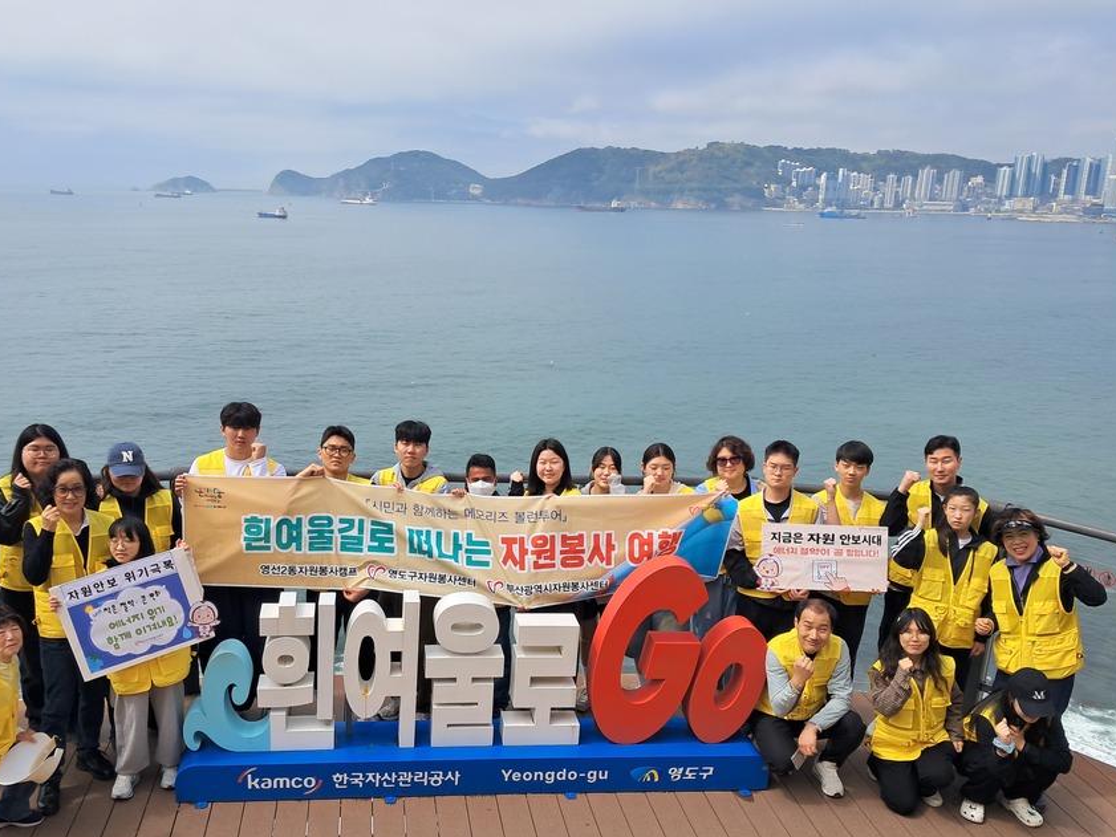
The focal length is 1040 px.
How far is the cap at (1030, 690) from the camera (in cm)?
495.0
